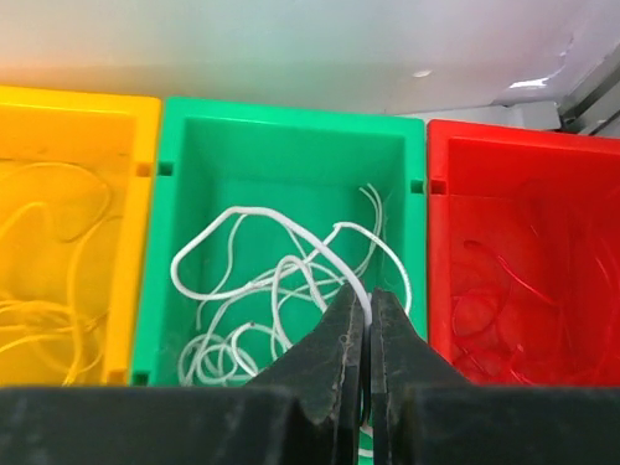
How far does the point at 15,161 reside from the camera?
1.031 feet

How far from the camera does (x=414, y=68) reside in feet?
0.99

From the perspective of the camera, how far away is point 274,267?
308mm

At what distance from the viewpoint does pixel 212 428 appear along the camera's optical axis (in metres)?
0.03

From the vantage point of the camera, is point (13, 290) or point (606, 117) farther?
point (606, 117)

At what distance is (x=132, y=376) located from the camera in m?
0.22

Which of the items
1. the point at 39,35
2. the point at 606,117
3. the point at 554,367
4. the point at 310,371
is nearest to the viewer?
the point at 310,371

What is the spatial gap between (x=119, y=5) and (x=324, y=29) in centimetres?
8.8

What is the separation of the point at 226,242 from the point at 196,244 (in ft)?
0.14

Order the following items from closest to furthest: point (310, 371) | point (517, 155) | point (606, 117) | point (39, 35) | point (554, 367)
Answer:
point (310, 371) → point (39, 35) → point (517, 155) → point (554, 367) → point (606, 117)

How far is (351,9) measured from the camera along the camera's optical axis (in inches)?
9.58

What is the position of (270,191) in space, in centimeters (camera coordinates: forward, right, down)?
(31.8, -2.2, -2.4)

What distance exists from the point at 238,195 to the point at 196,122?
0.237 feet

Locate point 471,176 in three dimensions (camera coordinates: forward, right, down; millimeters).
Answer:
(291, 90, -31)

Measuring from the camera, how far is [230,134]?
0.26 meters

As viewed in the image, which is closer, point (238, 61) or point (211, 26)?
point (211, 26)

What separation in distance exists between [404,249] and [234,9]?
12.7cm

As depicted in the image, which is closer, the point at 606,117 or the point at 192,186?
the point at 192,186

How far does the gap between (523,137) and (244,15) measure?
0.14 metres

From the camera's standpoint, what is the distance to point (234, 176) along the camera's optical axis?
0.31m

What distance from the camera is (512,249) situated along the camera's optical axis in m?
0.32

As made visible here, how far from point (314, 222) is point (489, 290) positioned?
112 mm

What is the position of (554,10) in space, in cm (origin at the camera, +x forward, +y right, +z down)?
(25.9, 12.4, -11.3)
